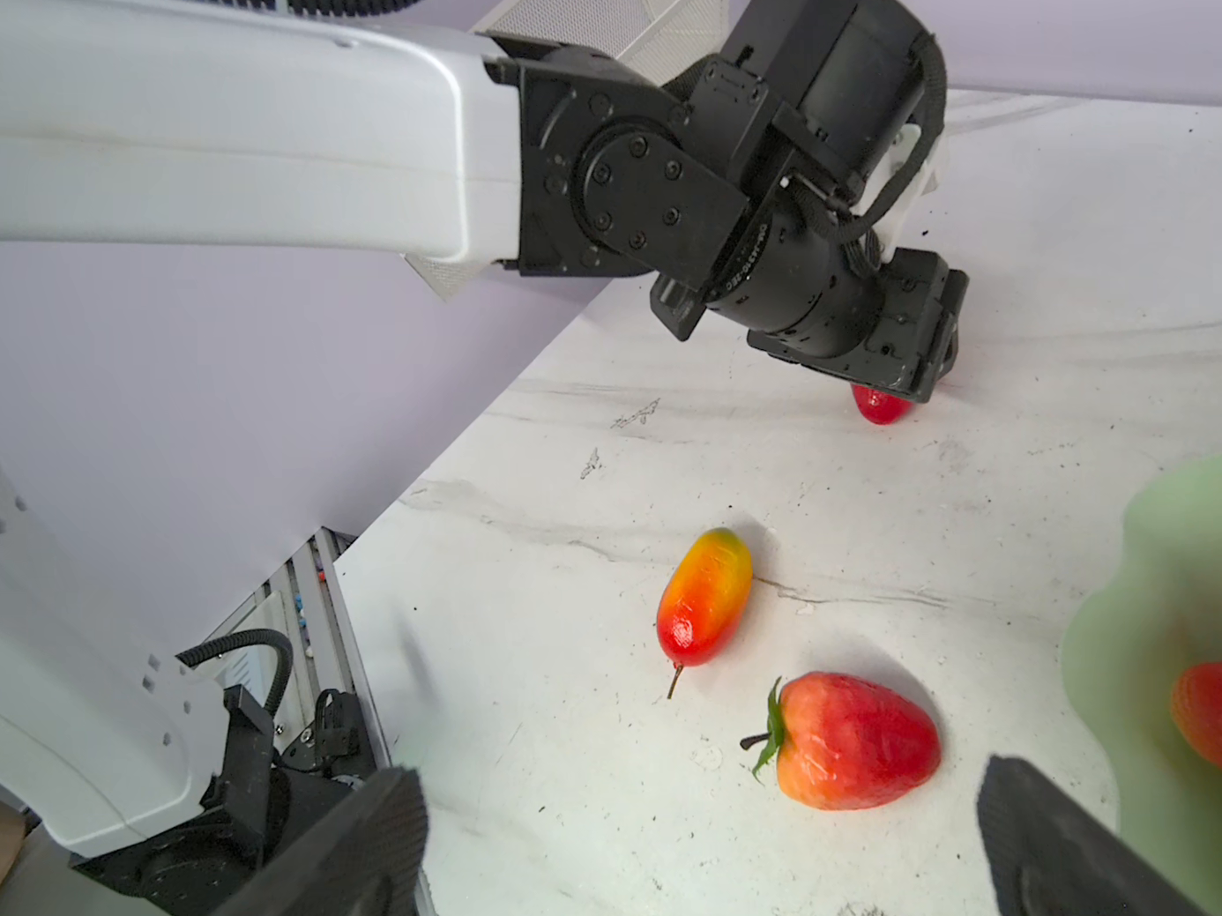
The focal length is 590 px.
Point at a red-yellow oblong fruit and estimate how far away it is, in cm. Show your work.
Position in the image: (702, 604)
Opposite edges: (669, 581), (740, 617)
Span in the image = sqrt((740 - 669)**2 + (617 - 581)**2) = 80 px
Actual span ~ 4.4 cm
Depth = focal length * actual span / span in the image = 590 * 4.4 / 80 = 32.5 cm
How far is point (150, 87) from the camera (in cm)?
14.1
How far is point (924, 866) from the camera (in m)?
0.263
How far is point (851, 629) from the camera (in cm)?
33.2
